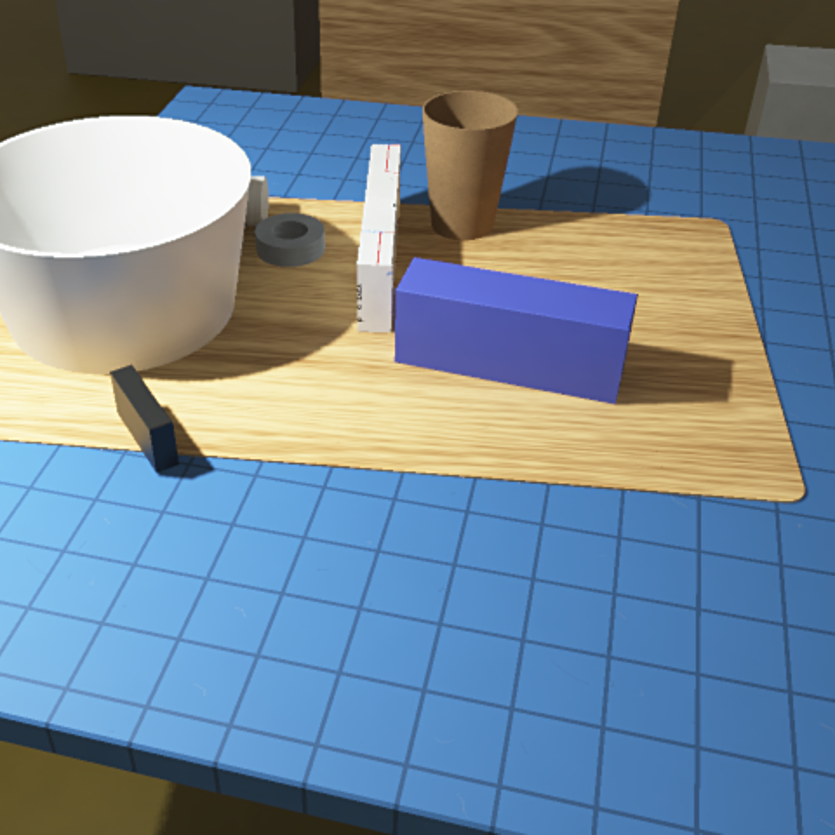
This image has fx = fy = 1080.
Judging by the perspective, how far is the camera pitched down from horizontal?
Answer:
39 deg
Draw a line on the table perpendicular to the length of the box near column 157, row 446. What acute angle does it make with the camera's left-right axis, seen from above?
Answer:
34 deg
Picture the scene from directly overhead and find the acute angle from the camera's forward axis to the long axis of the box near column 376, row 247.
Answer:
0 deg
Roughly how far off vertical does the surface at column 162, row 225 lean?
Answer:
10 deg
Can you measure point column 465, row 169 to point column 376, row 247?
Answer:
13 cm
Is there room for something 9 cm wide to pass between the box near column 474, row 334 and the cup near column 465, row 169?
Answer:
Yes
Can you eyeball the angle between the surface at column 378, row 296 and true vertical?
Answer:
0 deg
